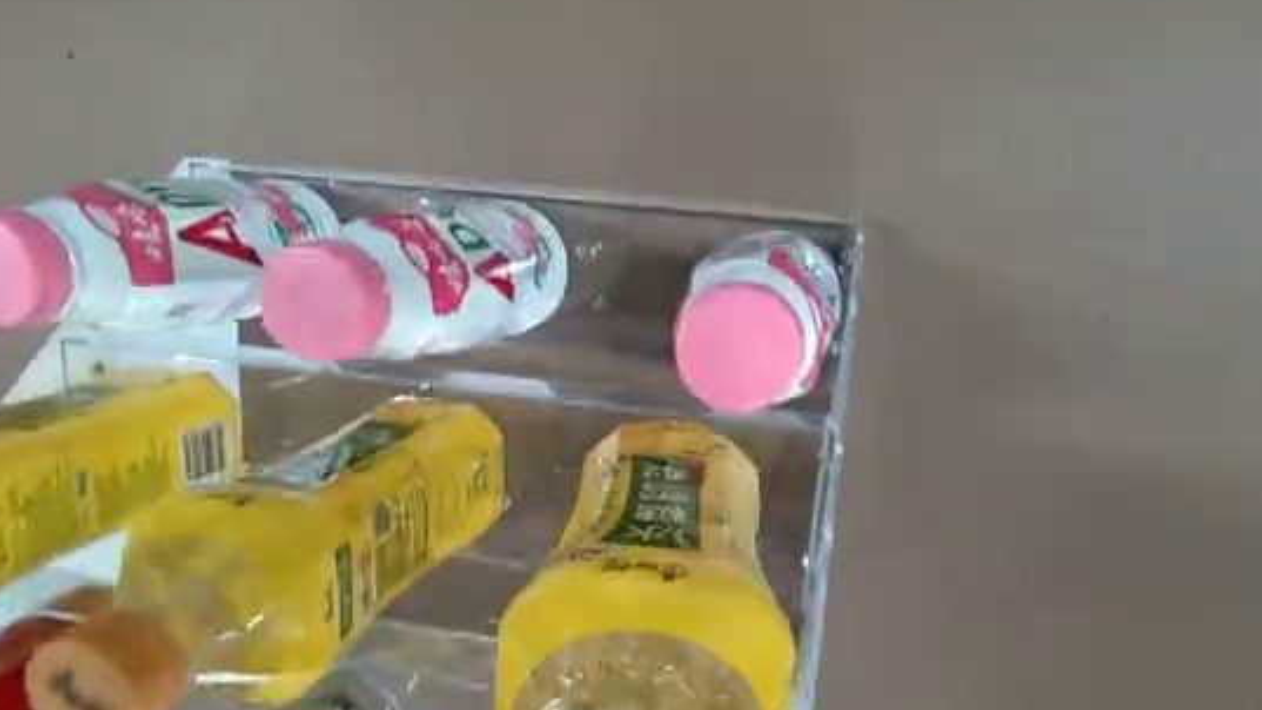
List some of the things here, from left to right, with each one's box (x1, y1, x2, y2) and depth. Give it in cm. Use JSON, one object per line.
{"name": "white bottle pink cap", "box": [261, 240, 390, 360], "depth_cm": 29.6}
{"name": "white plastic object", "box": [261, 200, 569, 360], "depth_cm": 33.1}
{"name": "white bottle pink cap", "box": [674, 233, 841, 414], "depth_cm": 27.6}

